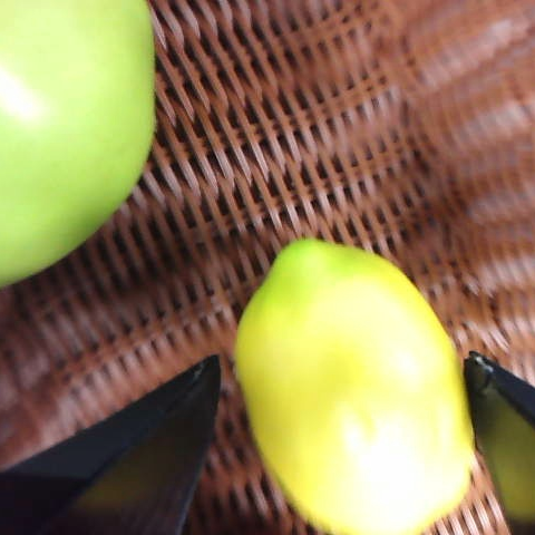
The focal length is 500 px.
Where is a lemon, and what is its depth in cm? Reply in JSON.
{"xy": [352, 390], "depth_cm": 11.2}
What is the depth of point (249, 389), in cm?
12.5
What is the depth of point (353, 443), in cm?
11.0
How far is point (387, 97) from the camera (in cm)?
17.0
